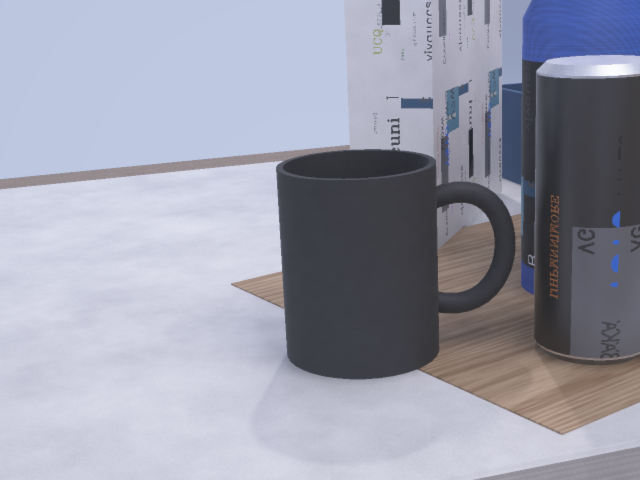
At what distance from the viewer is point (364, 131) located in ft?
2.077

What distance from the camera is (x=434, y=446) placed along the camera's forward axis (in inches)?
15.08

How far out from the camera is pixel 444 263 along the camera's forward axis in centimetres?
61.3

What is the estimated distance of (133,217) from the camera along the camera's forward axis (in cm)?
77.4

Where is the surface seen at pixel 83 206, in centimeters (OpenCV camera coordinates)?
(-19.5, -2.8, 82.1)

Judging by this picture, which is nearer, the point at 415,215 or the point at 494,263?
the point at 415,215

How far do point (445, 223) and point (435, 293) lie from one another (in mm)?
198

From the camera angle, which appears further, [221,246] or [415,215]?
[221,246]

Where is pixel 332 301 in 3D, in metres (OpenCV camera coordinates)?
(0.006, 0.027, 0.440)

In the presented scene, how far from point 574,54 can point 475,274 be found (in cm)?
14.9

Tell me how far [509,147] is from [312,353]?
1.404ft

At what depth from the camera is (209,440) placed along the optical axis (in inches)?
15.63

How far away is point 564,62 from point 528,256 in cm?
14.4

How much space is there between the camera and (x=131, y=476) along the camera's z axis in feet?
1.219

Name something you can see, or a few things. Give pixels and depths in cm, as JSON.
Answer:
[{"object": "can", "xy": [588, 209], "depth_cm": 42.8}]

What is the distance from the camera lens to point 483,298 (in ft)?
1.540

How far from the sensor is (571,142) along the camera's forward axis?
0.424m

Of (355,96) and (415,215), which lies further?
(355,96)
